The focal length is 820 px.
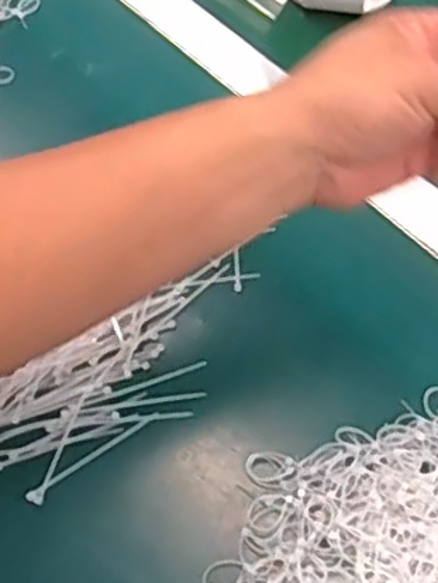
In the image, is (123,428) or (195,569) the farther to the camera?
(123,428)

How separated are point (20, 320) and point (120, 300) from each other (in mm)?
46

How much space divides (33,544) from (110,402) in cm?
8.3

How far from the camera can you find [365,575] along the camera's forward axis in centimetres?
39.2

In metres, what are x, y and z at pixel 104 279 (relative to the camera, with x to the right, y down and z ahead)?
(-0.052, -0.006, 0.378)

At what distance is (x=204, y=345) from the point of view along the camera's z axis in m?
0.48

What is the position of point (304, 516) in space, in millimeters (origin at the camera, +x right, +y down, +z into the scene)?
(43, 113, 420)

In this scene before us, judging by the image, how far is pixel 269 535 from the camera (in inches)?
16.49

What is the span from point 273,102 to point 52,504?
9.37 inches

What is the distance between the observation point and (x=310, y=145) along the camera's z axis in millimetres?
370

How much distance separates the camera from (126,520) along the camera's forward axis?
0.44 meters

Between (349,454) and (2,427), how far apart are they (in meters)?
0.19

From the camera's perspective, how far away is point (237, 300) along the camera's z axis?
1.634 feet

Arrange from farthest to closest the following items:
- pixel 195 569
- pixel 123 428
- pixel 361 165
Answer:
pixel 123 428, pixel 195 569, pixel 361 165

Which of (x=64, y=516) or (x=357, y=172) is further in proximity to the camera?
(x=64, y=516)

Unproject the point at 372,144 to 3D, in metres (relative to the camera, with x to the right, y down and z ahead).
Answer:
(0.070, -0.067, 0.368)

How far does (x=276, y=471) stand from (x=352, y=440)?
43 millimetres

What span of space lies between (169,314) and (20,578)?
16.1 cm

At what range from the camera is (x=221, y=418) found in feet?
1.51

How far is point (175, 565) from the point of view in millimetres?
421

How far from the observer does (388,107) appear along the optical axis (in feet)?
1.18

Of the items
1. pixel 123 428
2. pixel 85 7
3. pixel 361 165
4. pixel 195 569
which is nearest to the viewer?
pixel 361 165

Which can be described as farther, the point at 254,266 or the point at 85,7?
the point at 85,7
